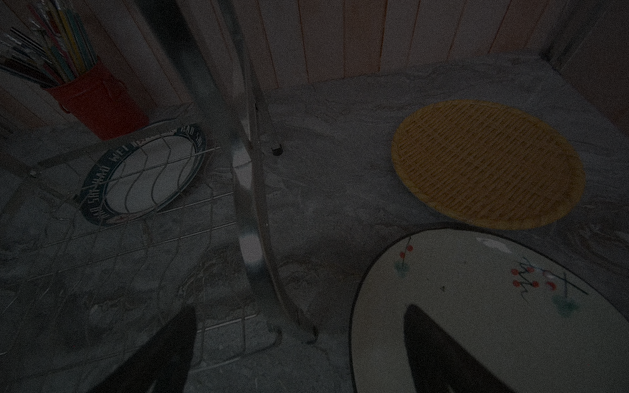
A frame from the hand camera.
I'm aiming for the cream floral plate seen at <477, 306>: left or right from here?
right
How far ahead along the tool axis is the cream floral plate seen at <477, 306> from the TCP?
6.3 cm
